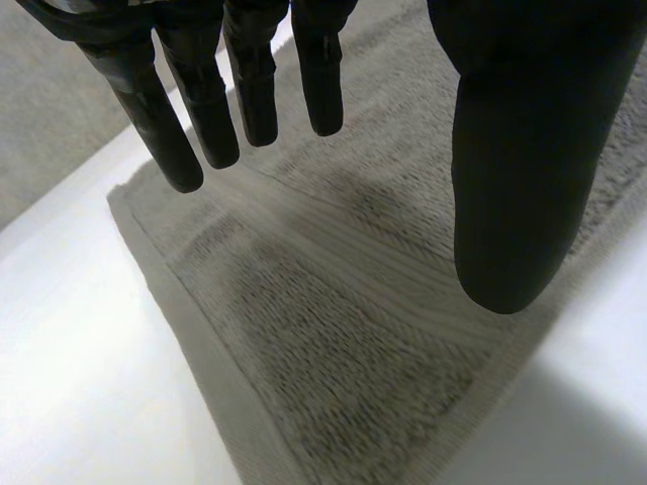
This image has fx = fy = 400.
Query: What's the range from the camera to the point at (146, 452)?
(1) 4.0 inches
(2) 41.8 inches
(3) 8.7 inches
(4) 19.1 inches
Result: 3
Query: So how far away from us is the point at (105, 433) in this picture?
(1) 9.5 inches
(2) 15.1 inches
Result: 1
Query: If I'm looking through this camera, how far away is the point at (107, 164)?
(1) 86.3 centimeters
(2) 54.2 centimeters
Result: 2
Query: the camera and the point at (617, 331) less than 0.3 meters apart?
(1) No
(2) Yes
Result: 2
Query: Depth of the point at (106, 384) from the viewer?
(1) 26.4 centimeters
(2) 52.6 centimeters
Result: 1
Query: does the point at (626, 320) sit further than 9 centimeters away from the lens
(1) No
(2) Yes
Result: 2
